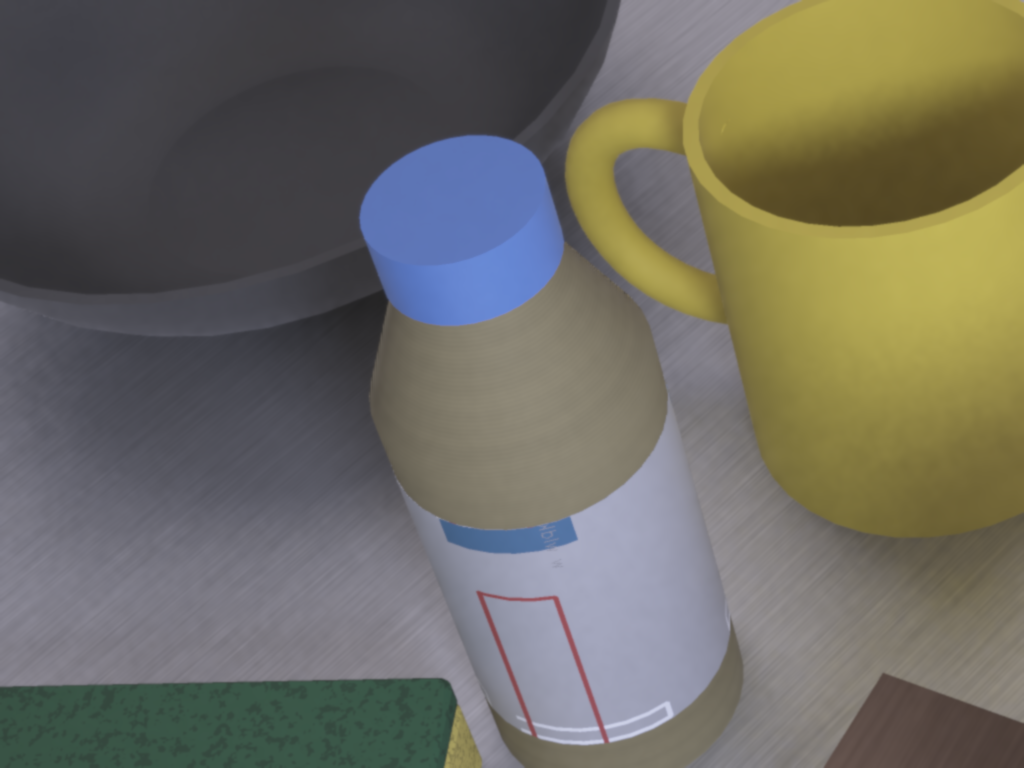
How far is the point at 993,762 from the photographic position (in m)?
0.419

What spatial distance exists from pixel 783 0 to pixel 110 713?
256mm

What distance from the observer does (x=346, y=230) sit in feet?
1.900

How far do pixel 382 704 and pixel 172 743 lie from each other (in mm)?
40

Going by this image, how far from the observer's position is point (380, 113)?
1.993ft

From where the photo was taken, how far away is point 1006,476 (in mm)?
469

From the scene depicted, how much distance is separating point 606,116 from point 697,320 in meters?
0.070

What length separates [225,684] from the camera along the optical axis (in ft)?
1.512

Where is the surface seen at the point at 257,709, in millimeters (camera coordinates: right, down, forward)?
(-47, 60, 455)

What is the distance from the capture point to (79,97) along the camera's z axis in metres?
0.624

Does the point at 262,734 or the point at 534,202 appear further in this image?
the point at 262,734

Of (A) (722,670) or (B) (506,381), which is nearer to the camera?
(B) (506,381)

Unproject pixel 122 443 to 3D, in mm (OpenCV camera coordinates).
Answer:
(-87, 13, 552)

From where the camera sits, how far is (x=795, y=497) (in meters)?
0.492

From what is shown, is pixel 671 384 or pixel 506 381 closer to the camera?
pixel 506 381

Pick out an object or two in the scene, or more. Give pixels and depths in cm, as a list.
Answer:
- bottle (544,468): 39.4 cm

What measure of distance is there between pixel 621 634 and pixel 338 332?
15.8 cm

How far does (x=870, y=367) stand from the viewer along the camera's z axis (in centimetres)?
44.7
